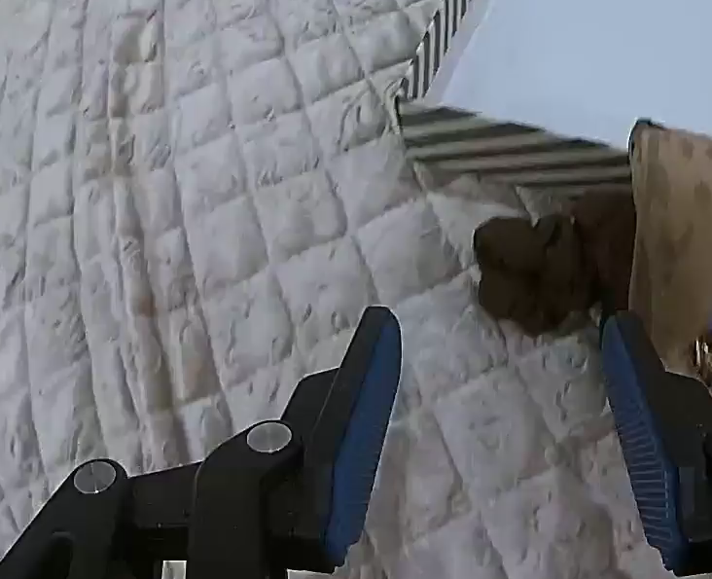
Which of these two is further from the camera: the spot at (x=385, y=299), the spot at (x=658, y=228)?
Answer:
the spot at (x=385, y=299)
If you measured straight from the spot at (x=452, y=6) to the spot at (x=385, y=299) with a ruler, what would you get?
Answer:
~5 in
Which of the spot at (x=452, y=6) and the spot at (x=134, y=4) is at the front, depth-wise?
Answer:
the spot at (x=452, y=6)
